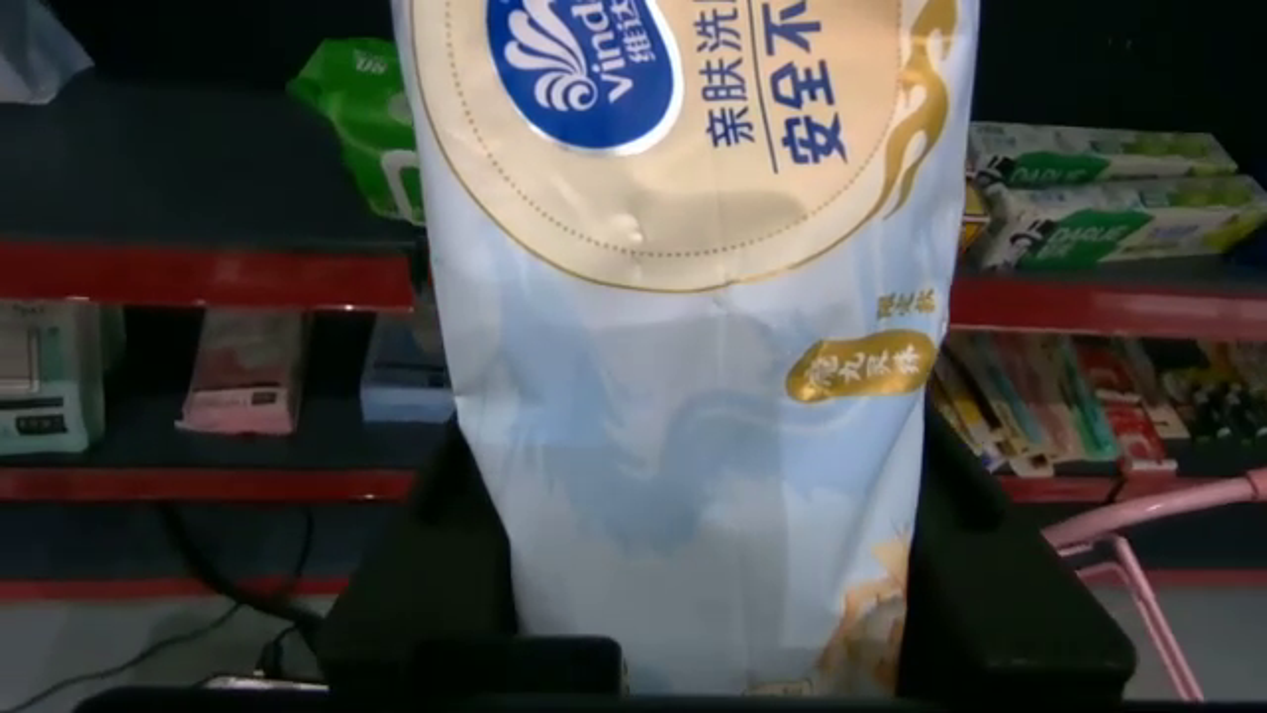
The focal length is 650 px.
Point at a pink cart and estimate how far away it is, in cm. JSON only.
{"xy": [1093, 527], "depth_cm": 52.6}
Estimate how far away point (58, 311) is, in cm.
72.4
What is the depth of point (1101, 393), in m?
0.906
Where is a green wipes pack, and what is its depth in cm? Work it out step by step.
Position in the image: (349, 86)
Opposite edges: (335, 40), (372, 211)
Apparent span = sqrt((372 - 335)**2 + (211 - 40)**2) = 175 px
Real span ~ 9.9 cm
Depth = focal length * real span / apparent span = 650 * 9.9 / 175 = 36.8 cm
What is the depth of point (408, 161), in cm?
35.6
